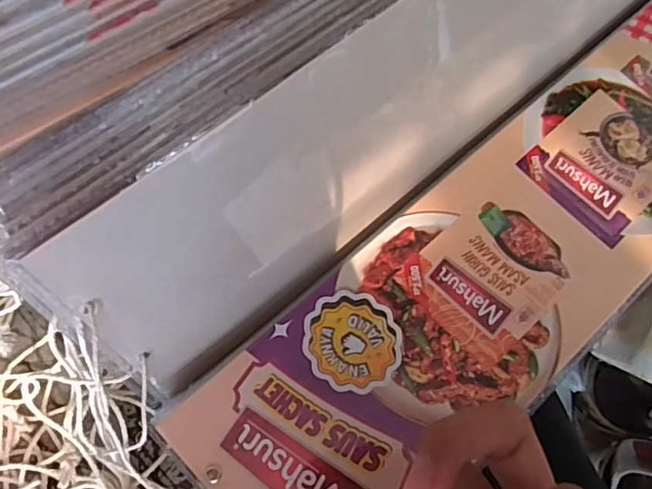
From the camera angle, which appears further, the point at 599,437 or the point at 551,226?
the point at 599,437

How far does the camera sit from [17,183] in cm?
22.2

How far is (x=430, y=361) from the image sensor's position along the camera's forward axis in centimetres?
28.5

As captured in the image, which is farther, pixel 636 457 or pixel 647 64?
pixel 636 457

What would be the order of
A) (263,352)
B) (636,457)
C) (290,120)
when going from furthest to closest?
(636,457) → (263,352) → (290,120)

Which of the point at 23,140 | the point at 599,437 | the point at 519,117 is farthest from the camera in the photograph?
the point at 599,437

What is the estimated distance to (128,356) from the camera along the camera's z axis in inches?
10.32

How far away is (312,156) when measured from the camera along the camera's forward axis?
0.275 m

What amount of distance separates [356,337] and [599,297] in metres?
0.144

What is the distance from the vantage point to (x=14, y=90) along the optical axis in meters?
0.214

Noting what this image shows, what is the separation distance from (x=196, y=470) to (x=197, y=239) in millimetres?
113

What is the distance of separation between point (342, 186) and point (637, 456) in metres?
0.826

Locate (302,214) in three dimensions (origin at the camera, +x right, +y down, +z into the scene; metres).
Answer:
(-0.011, -0.014, 0.291)

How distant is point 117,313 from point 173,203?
0.056 meters

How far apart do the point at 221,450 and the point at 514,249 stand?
0.651 ft

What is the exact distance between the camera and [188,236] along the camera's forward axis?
0.249 meters

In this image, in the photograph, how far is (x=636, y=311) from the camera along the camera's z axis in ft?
2.604

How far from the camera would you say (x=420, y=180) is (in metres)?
0.340

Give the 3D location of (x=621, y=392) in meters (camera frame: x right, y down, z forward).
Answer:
(0.508, 0.255, 0.875)

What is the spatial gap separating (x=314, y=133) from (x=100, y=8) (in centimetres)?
9.8

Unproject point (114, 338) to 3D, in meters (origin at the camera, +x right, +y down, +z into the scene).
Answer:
(-0.096, 0.044, 0.250)

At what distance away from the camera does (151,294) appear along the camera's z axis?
0.251 metres
